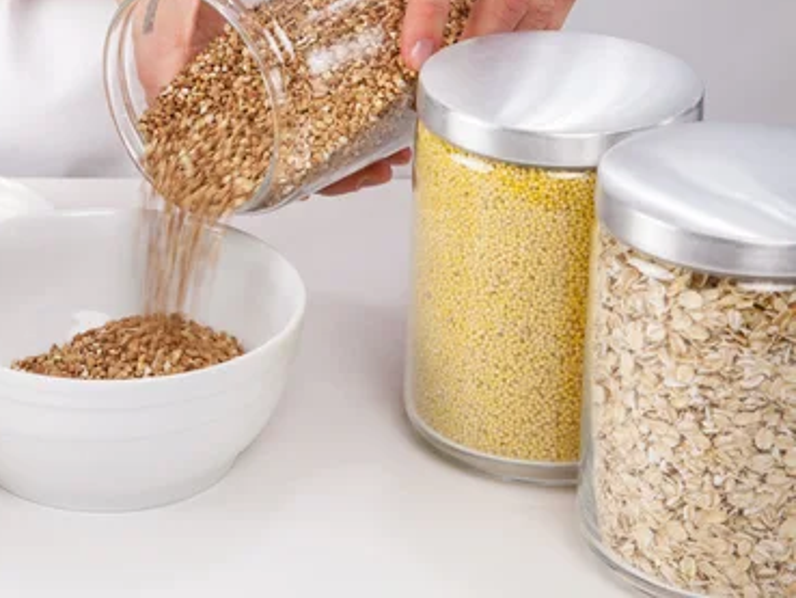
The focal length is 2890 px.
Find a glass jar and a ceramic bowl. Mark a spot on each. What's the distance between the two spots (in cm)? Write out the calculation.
Glass jar: pixel (518, 236), depth ≈ 101.1 cm
Ceramic bowl: pixel (93, 417), depth ≈ 100.5 cm
Offset across the image ≈ 16.1 cm
Depth offset = 101.1 − 100.5 = 0.6 cm
Straight-line distance = √(offset across the image² + depth offset²) = √(16.1² + 0.6²) = 16.1 cm
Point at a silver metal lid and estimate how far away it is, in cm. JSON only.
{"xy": [553, 96], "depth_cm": 101.9}
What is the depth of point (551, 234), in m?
1.008
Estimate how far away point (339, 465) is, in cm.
107.5
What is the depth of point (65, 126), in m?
1.461
